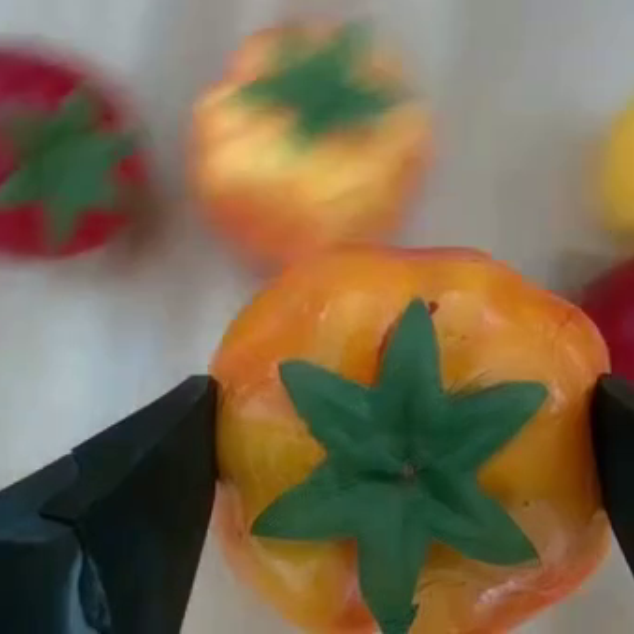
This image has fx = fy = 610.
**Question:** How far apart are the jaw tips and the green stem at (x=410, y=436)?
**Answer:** roughly 1.9 cm

